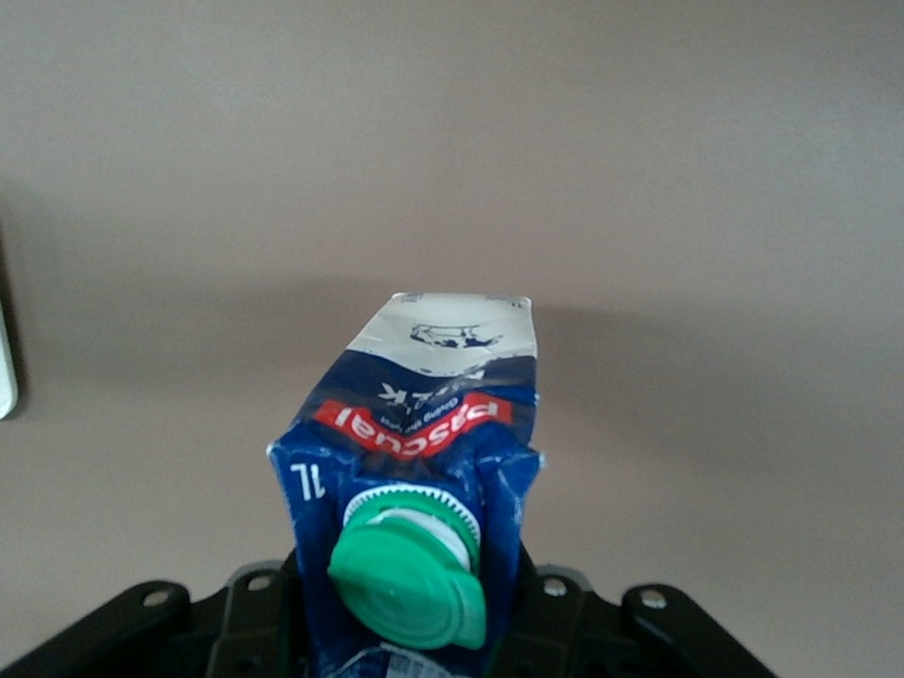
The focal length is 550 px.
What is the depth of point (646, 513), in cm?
50.8
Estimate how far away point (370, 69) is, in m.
0.408
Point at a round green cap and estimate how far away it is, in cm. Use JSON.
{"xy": [410, 578], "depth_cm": 10.9}
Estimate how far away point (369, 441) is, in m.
0.129
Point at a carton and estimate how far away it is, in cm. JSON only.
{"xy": [424, 424], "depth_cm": 13.9}
